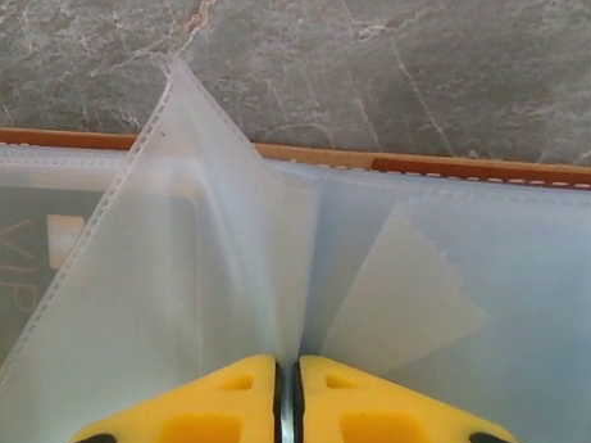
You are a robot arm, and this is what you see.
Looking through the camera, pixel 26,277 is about 0.106 m away.
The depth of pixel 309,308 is 0.092 m.
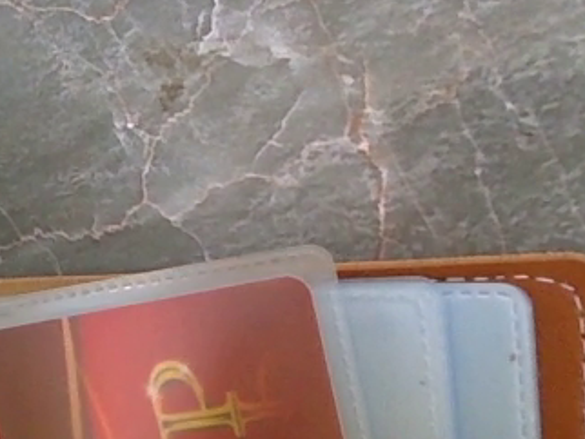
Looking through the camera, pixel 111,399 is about 0.094 m away.
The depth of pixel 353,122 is 0.093 m.
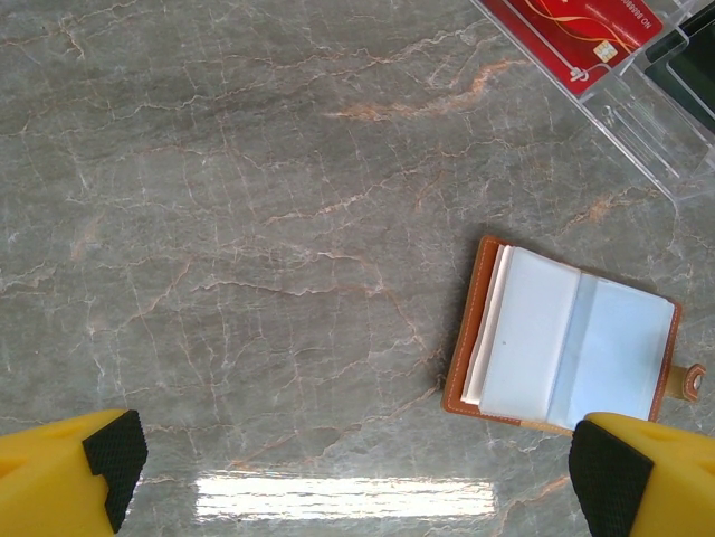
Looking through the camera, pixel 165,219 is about 0.231 m away.
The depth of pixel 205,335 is 0.235 m.
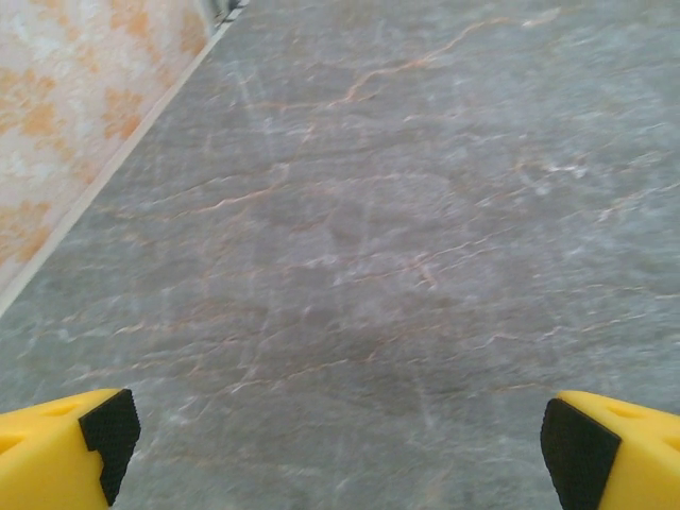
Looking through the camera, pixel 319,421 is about 0.178 m away.
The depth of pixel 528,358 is 0.181 m.
